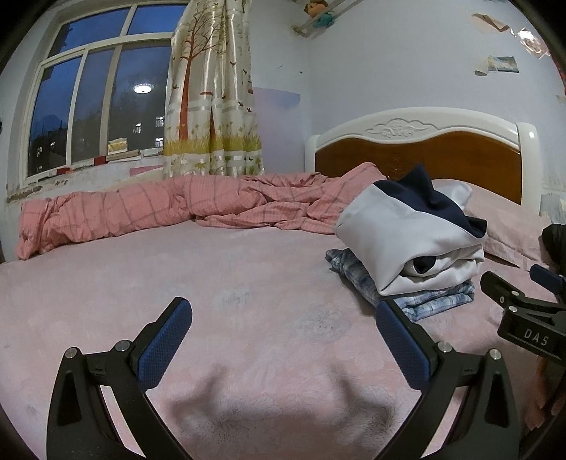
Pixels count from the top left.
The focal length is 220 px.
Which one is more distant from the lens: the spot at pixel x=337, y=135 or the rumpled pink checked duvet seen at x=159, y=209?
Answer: spot at pixel x=337, y=135
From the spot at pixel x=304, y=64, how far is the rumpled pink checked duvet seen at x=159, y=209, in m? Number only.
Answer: 1.532
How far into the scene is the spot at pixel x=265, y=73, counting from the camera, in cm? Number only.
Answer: 121.7
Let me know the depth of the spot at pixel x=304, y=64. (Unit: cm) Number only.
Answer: 133.3
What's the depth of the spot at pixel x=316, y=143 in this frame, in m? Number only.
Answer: 1.420
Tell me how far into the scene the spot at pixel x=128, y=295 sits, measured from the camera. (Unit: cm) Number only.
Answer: 31.2
